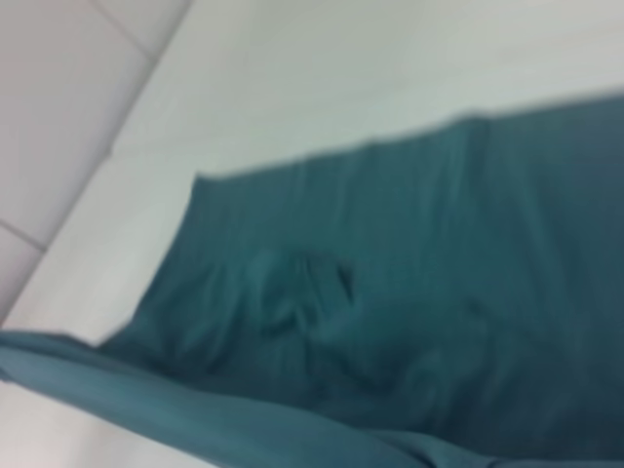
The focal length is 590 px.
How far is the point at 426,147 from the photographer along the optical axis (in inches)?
19.90

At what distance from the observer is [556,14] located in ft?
1.617

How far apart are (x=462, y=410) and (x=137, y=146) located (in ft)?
2.474

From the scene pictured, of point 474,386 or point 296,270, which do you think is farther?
point 296,270

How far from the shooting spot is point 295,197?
58.8 cm

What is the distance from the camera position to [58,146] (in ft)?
3.254

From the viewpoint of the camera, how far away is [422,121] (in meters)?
0.530

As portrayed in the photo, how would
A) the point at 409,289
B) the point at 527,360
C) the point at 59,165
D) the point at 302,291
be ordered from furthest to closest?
the point at 59,165 → the point at 302,291 → the point at 409,289 → the point at 527,360

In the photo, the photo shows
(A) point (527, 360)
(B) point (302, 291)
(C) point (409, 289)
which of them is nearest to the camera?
(A) point (527, 360)

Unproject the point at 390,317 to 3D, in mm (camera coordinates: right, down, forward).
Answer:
(52, 57, 422)

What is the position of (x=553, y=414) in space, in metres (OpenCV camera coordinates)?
(0.126, 0.095, 0.320)

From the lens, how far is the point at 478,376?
35.6 centimetres

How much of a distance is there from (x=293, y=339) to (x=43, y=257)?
65.5 cm

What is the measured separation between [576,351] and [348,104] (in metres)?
0.372

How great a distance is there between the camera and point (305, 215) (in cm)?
56.0

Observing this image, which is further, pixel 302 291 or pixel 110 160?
pixel 110 160

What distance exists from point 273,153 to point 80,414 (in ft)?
1.145

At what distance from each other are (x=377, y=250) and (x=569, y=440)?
208 mm

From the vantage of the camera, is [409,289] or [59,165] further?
[59,165]

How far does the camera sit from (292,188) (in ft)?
1.966

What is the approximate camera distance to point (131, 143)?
3.222ft

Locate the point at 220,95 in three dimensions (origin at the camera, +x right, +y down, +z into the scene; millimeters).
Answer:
(-139, -205, 853)

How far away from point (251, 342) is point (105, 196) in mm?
533
